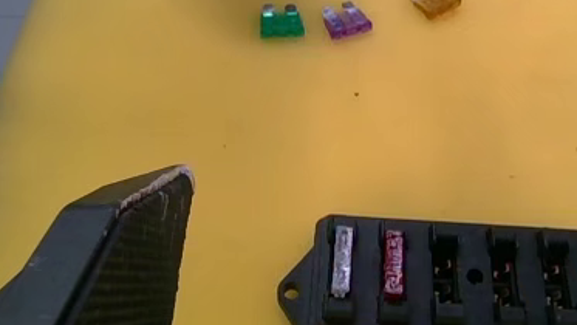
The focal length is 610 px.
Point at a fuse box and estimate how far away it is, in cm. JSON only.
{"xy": [467, 301], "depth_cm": 18.5}
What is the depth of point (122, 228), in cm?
7.3
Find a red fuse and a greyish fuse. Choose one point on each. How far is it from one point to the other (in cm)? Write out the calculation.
Red fuse: pixel (395, 260), depth ≈ 18.5 cm
Greyish fuse: pixel (342, 262), depth ≈ 18.5 cm
Gap in the image plane ≈ 1.6 cm
Depth gap = 18.5 - 18.5 = 0.0 cm
Distance = √(gap in the image plane² + depth gap²) = √(1.6² + 0.0²) = 1.6 cm
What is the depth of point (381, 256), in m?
0.19
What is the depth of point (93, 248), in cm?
6.8
